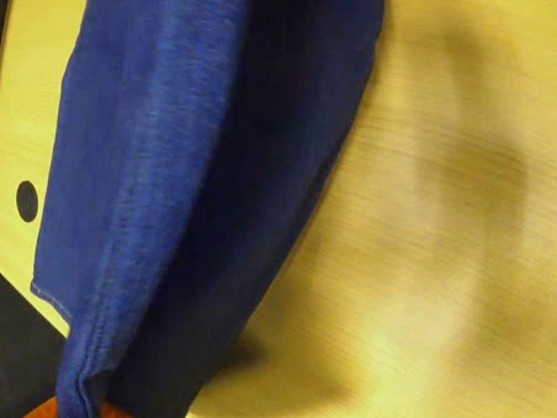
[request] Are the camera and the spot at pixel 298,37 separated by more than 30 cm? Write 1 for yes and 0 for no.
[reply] 0
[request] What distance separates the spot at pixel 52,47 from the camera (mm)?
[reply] ~416 mm
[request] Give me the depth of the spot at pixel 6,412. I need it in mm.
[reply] ~595 mm
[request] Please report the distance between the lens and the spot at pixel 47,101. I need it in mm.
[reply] ~434 mm
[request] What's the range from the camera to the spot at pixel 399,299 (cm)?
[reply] ~23.1 cm
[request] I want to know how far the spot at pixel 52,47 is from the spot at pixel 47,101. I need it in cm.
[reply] ~8.7 cm
